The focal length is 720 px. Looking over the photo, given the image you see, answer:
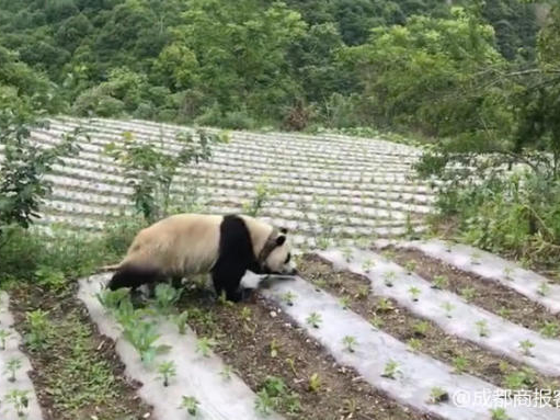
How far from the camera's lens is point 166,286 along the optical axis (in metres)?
4.43

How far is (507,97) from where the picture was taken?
6.31 meters

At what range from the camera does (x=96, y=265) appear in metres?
5.18

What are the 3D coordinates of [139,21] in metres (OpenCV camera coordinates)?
(-5.55, -7.46, 28.58)

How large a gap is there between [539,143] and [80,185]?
504 centimetres

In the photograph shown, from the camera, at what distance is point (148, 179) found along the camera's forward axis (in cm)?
552

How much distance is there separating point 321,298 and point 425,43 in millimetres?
20504

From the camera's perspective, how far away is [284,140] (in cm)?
1338

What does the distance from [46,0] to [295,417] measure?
3258cm

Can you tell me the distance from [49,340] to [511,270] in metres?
3.13

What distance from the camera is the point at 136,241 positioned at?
15.2 feet

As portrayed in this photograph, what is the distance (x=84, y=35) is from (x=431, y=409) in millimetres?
28536

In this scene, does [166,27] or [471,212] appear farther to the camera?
[166,27]

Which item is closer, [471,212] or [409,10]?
[471,212]

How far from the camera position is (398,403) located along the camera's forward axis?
3462mm

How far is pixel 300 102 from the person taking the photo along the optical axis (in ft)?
66.0

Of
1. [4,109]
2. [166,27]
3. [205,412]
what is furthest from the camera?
[166,27]

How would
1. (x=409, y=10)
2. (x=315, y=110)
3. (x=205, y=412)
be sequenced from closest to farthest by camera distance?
(x=205, y=412), (x=315, y=110), (x=409, y=10)

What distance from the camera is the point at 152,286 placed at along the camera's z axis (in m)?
4.61

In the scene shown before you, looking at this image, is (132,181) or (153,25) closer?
(132,181)

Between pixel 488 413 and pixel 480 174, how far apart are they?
376cm

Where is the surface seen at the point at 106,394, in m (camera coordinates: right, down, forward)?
(-0.87, 0.93, 3.64)

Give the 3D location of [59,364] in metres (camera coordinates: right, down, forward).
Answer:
(-1.20, 0.84, 3.92)
